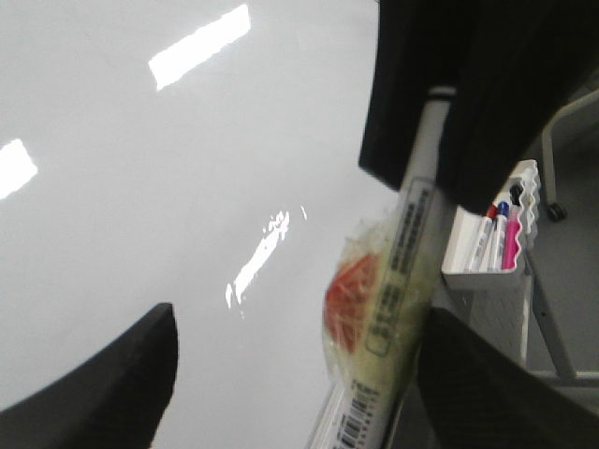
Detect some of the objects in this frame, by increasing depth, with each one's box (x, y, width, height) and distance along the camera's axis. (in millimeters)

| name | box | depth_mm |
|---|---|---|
| blue marker | [488, 201, 21, 71] | 555 |
| pink marker | [502, 206, 18, 63] | 561 |

